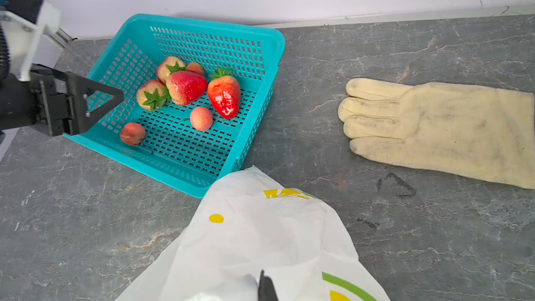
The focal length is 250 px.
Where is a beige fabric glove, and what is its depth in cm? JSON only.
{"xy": [443, 132], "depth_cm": 35.7}
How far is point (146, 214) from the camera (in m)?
0.447
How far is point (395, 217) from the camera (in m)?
0.340
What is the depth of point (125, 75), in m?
0.514
